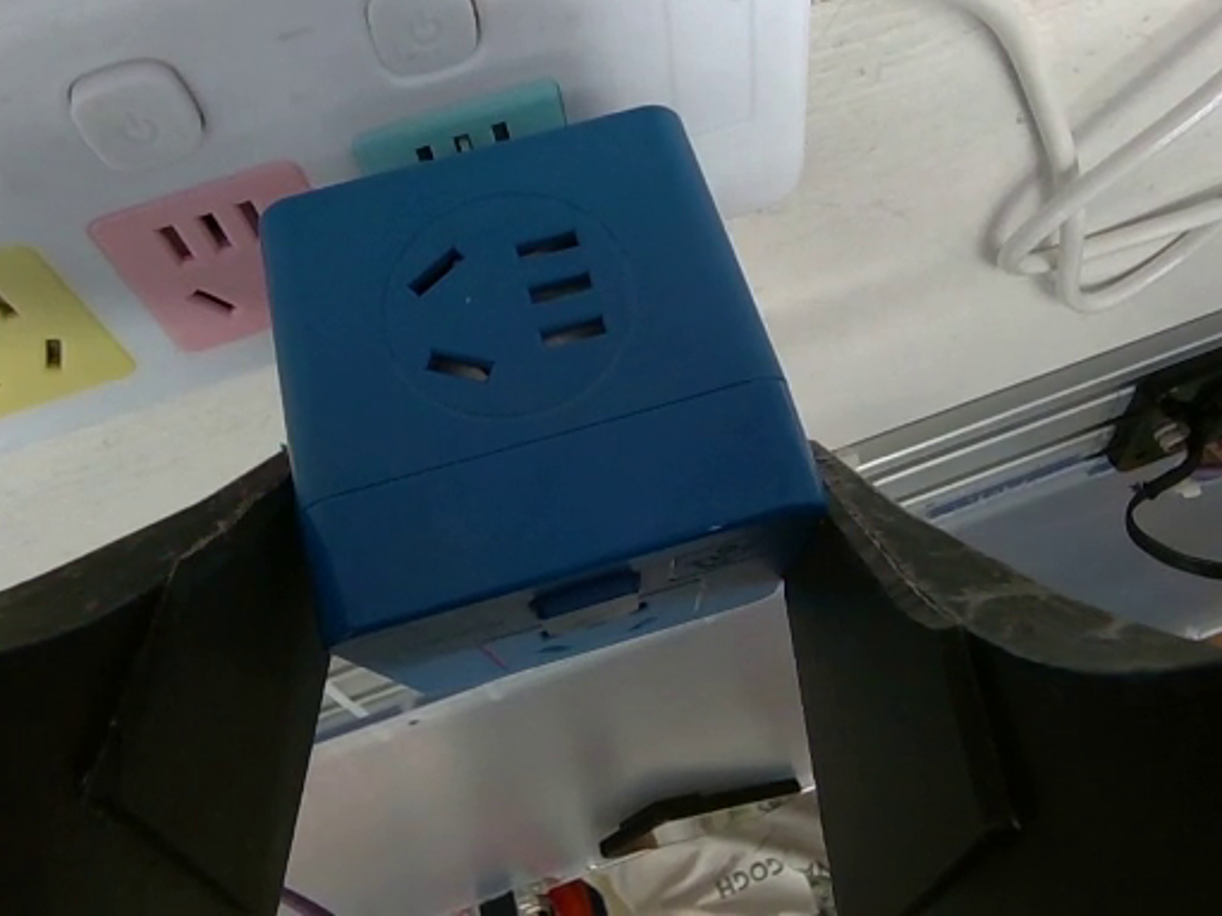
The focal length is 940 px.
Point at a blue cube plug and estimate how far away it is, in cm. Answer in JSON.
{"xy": [553, 460], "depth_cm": 10.7}
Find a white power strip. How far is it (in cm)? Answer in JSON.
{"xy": [132, 65], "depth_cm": 12.8}
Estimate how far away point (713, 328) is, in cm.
11.4
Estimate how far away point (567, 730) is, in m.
0.494
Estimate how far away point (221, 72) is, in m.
0.132
